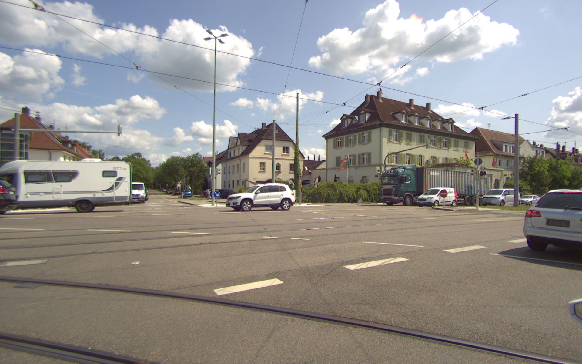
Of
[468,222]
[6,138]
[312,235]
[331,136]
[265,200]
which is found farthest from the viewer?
[331,136]

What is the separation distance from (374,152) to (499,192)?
50.7ft

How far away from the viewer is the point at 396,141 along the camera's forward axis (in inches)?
1668

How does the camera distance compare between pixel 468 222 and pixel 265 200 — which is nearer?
pixel 468 222

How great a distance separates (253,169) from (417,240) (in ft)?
148

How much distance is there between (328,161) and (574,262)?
150 ft

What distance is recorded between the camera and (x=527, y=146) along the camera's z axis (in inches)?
2435

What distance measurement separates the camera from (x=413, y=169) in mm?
29026

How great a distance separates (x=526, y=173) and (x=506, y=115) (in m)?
33.5

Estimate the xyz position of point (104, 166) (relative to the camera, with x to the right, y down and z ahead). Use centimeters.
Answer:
(-1087, -95, 1716)

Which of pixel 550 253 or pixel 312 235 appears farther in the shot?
pixel 312 235

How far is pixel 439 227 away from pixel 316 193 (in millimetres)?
22571

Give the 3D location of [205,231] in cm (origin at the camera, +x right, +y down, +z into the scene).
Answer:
(-263, 136, 891)

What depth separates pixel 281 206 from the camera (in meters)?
19.5

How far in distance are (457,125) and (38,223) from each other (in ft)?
190

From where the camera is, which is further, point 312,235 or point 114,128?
point 114,128

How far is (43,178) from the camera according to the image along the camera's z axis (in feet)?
51.9

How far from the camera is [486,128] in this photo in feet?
205

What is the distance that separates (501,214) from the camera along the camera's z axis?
16467 millimetres

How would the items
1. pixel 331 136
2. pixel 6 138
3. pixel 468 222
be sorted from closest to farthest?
pixel 468 222 → pixel 6 138 → pixel 331 136

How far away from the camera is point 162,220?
1152 cm

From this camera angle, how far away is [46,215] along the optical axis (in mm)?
12053

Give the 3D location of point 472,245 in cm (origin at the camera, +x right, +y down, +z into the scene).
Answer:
(430, 140, 715)
